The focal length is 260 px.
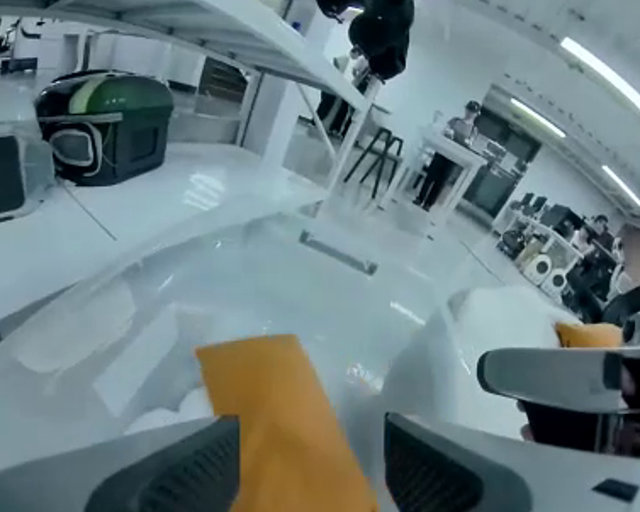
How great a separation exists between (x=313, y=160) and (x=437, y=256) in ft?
4.61

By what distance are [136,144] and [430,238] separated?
7.037 feet

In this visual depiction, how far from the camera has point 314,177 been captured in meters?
2.24

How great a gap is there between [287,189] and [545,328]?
3.320 feet

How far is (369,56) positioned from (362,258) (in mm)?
718

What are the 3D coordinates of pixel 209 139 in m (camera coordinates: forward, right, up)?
(1.180, -0.538, 0.588)

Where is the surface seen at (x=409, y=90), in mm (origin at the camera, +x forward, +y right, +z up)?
(4044, 1548, 2906)

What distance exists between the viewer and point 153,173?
2.197 ft

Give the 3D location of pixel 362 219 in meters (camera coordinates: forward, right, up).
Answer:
(1.750, 0.289, 0.252)

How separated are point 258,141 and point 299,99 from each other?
13.18 inches

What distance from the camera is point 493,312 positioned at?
0.50 m

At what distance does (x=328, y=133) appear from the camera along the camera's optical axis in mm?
4257

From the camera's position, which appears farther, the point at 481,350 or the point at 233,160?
the point at 233,160

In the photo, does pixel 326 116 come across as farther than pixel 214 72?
Yes

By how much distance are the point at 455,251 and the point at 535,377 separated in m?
2.36

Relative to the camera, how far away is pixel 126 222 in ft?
1.43

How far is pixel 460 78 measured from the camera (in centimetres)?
372.4

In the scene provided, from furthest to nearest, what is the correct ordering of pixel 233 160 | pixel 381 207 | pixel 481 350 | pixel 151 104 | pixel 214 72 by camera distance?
pixel 214 72
pixel 381 207
pixel 233 160
pixel 151 104
pixel 481 350

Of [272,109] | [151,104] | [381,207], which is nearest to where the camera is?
[151,104]

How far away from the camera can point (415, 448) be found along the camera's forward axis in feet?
0.23

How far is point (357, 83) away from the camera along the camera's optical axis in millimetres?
3730

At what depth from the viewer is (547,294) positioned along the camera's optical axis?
2929 mm

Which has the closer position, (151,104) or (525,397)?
(525,397)
